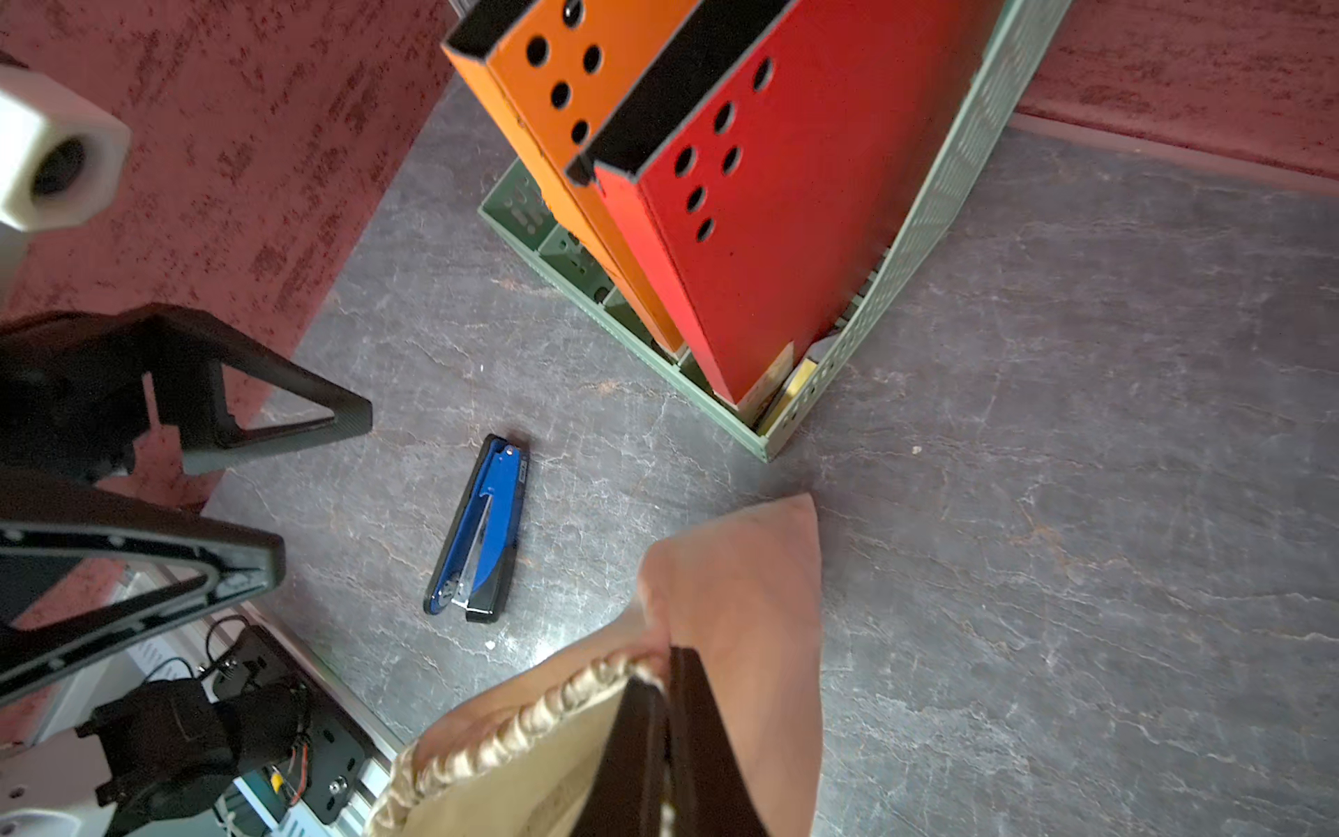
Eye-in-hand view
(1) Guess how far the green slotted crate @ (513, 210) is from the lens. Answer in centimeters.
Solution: Estimated at 43.9 centimeters.
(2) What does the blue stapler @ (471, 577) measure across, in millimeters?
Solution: Roughly 58 millimeters.
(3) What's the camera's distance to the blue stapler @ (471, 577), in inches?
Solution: It's about 16.5 inches away.
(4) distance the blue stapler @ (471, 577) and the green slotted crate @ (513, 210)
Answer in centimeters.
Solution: About 31.4 centimeters, straight-line.
